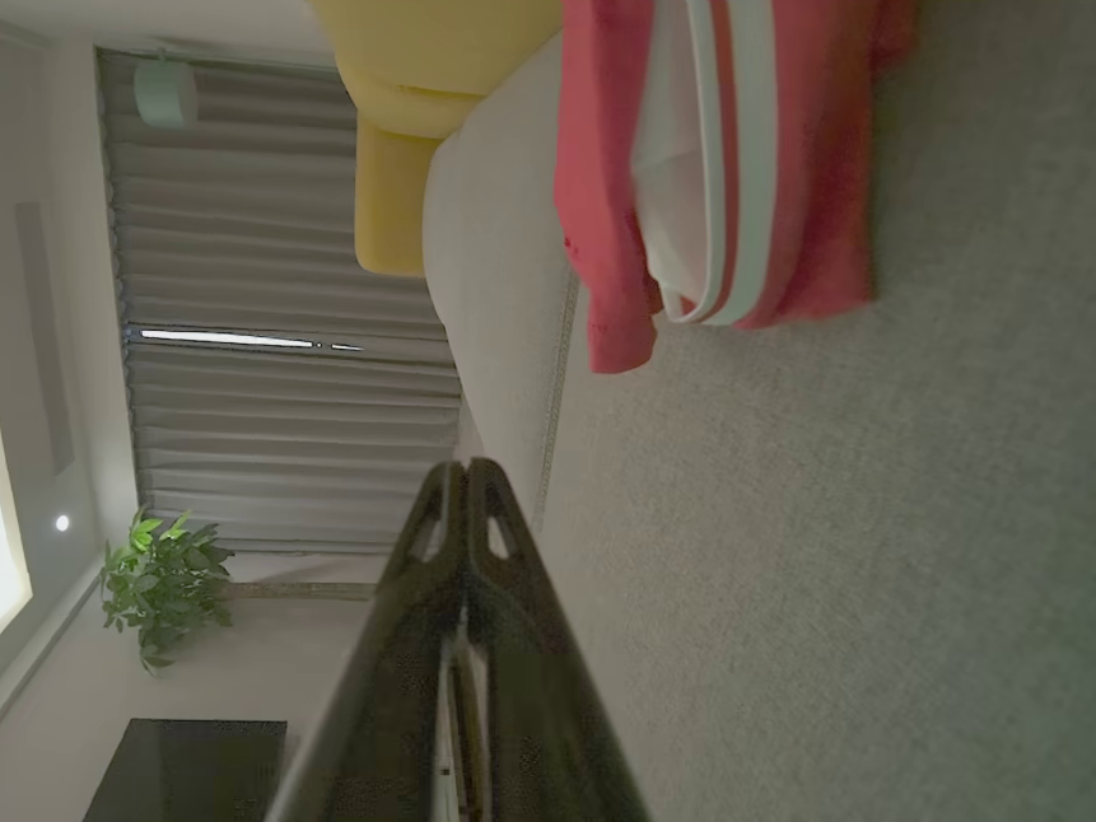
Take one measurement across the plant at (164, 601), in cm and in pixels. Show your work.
Actual size ≈ 78.0 cm
Edges: (162, 666), (167, 521)
Size in the image = √((167 − 162)² + (666 − 521)²) = 145 px
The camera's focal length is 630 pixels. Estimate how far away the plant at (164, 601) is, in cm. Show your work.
Distance from the camera = focal length × actual size / size in the image = 630 × 78.0 / 145 = 338.9 cm
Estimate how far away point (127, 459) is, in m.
3.892
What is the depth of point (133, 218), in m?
3.424
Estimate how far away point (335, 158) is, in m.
3.394
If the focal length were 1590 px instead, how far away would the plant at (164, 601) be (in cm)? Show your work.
Distance from the camera = focal length × actual size / size in the image = 1590 × 78.0 / 145 = 855.3 cm
